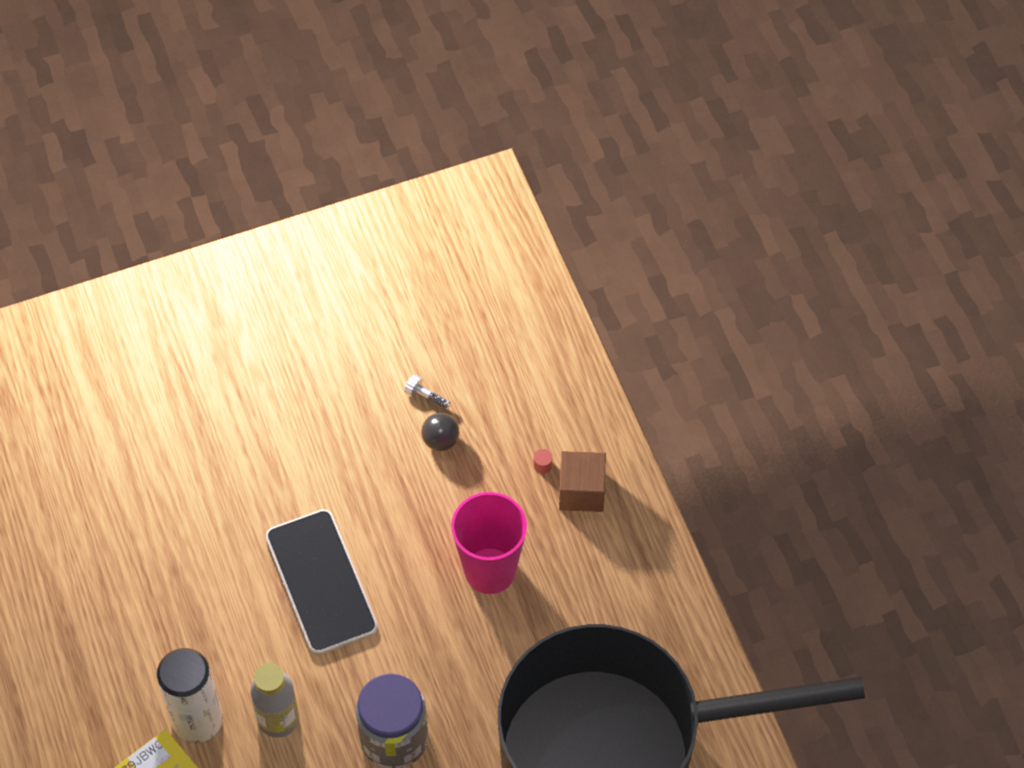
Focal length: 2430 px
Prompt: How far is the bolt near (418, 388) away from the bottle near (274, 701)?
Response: Around 0.43 meters.

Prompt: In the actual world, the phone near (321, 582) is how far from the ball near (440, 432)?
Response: Around 0.21 meters.

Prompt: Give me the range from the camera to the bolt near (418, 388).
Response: Around 2.72 meters.

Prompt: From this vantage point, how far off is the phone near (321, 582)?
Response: Around 2.62 meters.

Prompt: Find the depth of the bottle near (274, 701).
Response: Around 2.46 meters.

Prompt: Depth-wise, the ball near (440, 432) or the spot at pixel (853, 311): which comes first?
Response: The ball near (440, 432).

